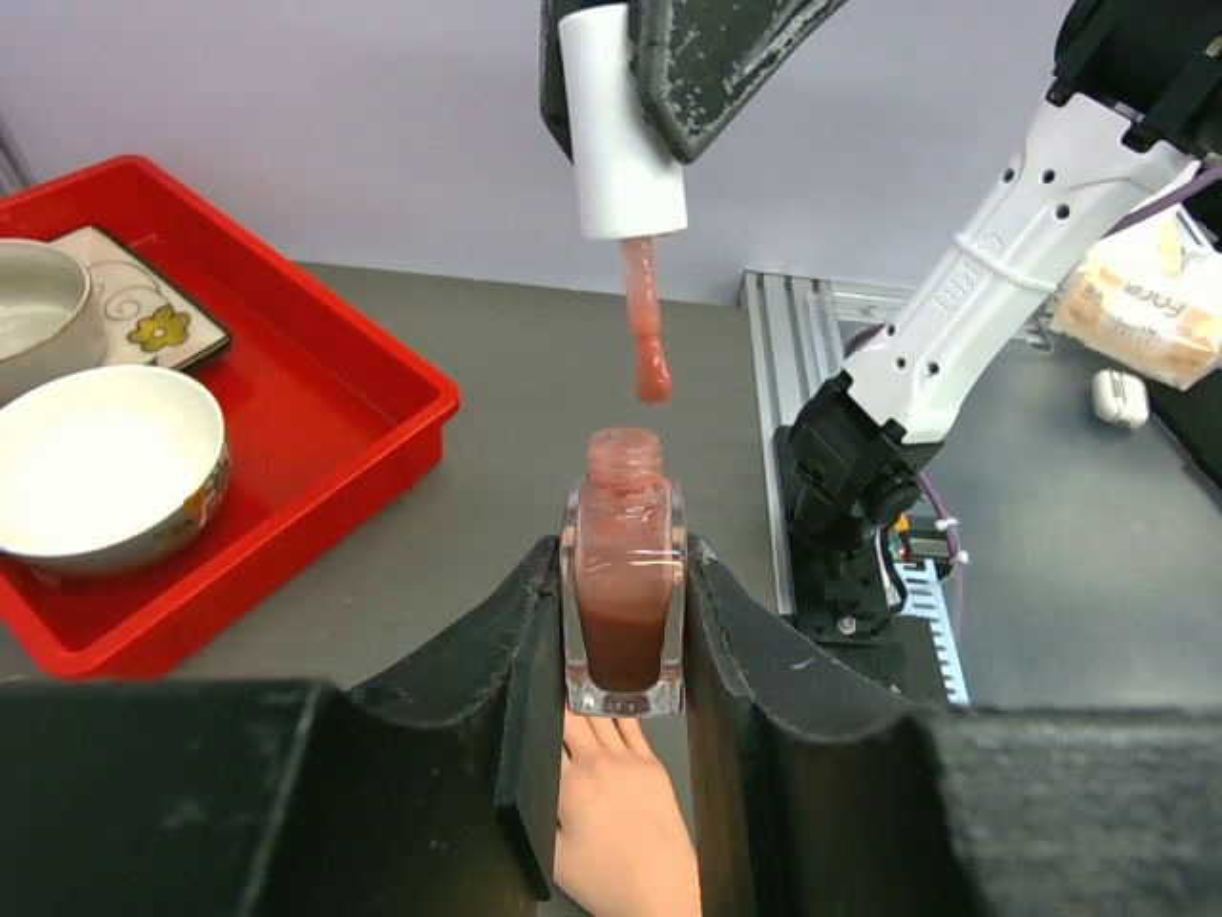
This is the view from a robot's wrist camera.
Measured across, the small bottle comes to 19 millimeters.
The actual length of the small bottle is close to 48 millimeters.
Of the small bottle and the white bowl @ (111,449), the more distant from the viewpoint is the white bowl.
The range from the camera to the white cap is 103 millimeters.
